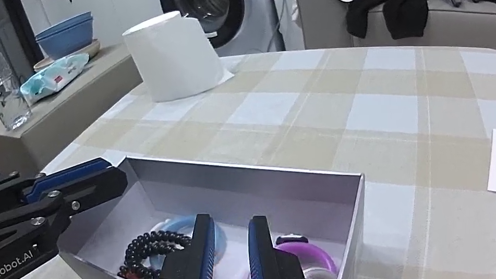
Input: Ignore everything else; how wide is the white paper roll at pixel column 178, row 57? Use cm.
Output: approx. 12.0cm
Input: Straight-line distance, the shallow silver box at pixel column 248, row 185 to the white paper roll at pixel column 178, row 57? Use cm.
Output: approx. 30.4cm
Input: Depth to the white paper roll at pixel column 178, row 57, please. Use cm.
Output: approx. 45.4cm
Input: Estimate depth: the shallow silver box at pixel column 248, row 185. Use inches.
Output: approx. 8.1in
